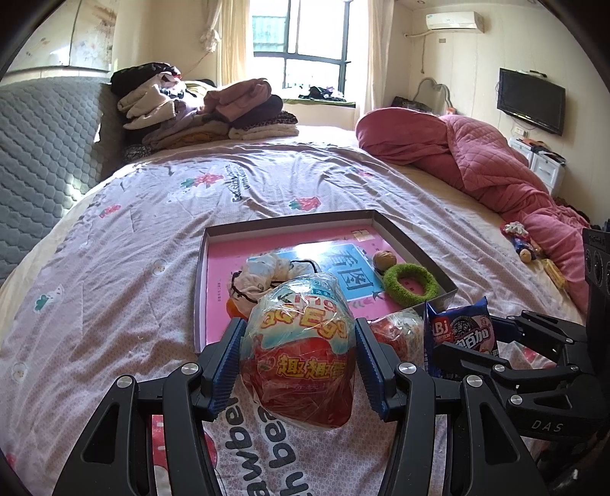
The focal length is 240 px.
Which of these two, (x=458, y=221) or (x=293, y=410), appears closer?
(x=293, y=410)

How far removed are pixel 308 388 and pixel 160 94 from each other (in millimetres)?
1388

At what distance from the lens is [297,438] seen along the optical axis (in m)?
0.150

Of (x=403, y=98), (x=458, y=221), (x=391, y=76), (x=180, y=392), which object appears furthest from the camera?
(x=403, y=98)

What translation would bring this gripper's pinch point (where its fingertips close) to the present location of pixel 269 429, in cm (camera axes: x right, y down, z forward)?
(-2.6, 10.1, 2.4)

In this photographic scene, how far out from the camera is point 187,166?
2.166 ft

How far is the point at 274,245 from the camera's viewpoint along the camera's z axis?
1.186 ft

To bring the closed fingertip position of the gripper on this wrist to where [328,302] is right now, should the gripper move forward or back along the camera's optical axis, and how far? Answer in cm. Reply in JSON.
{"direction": "back", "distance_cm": 3.2}

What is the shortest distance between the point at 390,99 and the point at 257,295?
3.443 meters

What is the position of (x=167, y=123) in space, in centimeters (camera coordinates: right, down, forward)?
(-69.4, -71.9, 92.5)

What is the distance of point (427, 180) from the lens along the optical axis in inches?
27.80

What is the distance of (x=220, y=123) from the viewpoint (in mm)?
1055

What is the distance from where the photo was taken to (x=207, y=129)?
1039 mm

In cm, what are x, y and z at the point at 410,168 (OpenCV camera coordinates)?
(42.8, -36.4, 79.9)

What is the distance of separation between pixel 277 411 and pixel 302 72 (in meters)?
3.818

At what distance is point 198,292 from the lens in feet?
0.816

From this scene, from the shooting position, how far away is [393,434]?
152 millimetres

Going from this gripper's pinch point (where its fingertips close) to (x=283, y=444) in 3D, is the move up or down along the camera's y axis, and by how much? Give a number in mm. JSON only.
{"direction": "down", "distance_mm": 111}

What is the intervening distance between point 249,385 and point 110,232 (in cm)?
48.2

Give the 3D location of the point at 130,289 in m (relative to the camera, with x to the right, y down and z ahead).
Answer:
(-0.235, 0.038, 0.259)

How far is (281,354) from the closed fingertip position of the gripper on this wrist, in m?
0.049

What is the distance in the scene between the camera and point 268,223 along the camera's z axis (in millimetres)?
377

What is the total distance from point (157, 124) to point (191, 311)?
1.202 meters

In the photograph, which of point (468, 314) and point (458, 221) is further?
point (458, 221)

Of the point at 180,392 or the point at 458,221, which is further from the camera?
the point at 458,221

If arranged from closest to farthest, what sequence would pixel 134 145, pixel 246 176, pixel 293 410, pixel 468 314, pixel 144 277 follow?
pixel 293 410 < pixel 468 314 < pixel 144 277 < pixel 246 176 < pixel 134 145

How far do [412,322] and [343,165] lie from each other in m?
0.606
